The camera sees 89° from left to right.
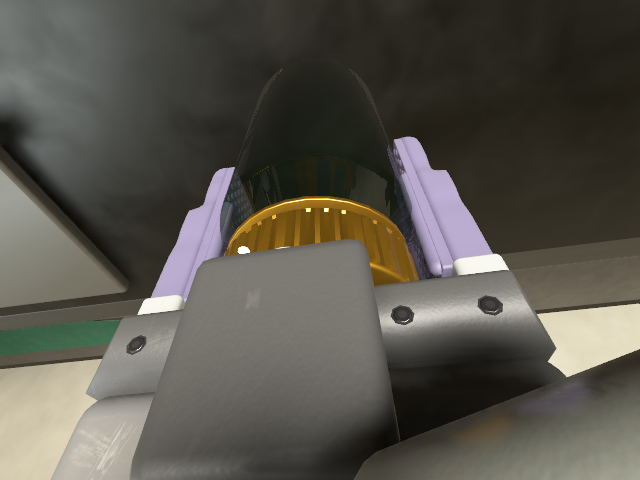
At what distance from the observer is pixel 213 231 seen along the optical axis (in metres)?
0.118

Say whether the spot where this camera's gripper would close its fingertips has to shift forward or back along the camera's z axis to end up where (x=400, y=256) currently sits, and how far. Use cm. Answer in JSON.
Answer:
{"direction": "back", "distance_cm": 7.3}

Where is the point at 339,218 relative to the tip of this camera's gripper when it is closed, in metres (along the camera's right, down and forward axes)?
(0.006, 0.024, -0.075)

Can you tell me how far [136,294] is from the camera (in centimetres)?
45.4

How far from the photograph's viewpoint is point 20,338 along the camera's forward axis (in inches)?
85.16

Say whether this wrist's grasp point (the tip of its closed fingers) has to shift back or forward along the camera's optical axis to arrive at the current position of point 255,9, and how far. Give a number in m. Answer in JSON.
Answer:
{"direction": "forward", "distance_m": 0.071}

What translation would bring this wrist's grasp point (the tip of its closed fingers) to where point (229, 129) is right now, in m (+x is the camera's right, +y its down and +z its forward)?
(-0.079, -0.069, 0.132)

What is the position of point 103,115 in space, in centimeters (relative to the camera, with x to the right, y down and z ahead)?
(-18.5, -10.6, 27.7)

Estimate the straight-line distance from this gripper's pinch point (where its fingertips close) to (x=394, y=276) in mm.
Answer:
91

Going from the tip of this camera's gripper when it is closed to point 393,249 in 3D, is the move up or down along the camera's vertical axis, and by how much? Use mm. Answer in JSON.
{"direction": "down", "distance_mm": 32}

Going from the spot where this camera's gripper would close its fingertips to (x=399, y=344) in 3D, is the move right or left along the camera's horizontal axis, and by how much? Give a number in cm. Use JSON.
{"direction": "right", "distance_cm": 1.7}

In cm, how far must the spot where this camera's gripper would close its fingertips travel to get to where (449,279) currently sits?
9.6

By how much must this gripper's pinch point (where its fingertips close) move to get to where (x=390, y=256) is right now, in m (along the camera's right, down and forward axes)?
(0.018, 0.033, -0.078)

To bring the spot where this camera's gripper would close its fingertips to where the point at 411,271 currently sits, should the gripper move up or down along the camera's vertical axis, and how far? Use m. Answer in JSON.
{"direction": "down", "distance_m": 0.037}

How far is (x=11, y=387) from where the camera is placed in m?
2.362

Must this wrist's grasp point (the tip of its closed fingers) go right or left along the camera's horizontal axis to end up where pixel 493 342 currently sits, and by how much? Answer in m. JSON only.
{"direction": "right", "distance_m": 0.034}

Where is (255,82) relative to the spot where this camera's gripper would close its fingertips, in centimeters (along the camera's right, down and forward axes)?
(-5.1, -9.7, 10.5)

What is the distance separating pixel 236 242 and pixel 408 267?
4.5cm
